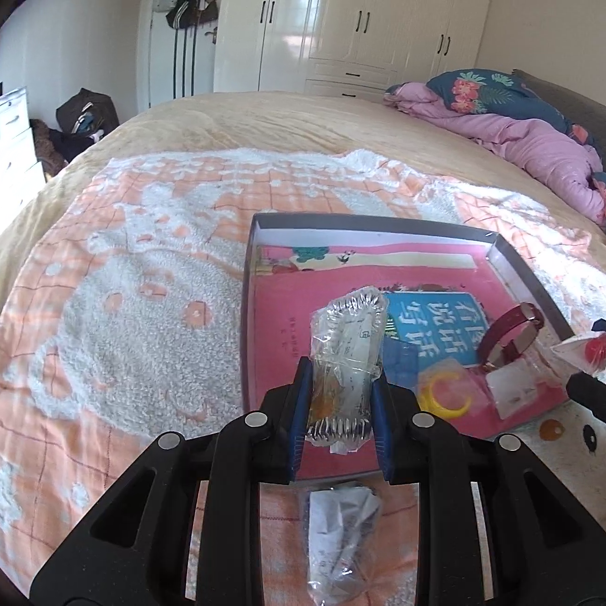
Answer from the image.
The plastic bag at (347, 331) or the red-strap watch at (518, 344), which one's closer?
Of the two, the red-strap watch at (518, 344) and the plastic bag at (347, 331), the one nearest the camera is the plastic bag.

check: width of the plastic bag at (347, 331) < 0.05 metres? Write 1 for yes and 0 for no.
1

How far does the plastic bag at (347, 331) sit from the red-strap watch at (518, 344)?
The segment joining the red-strap watch at (518, 344) and the plastic bag at (347, 331) has a length of 189 millimetres.

